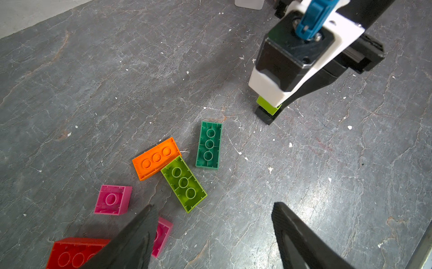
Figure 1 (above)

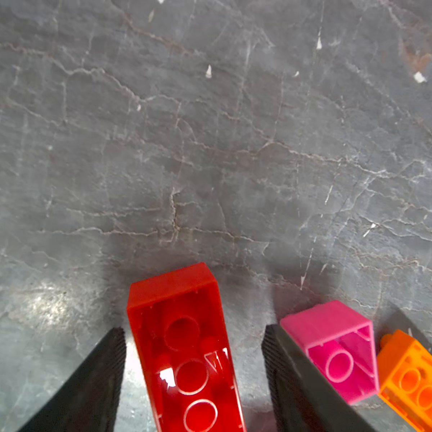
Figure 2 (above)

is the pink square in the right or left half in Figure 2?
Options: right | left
right
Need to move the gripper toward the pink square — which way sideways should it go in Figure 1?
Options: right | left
left
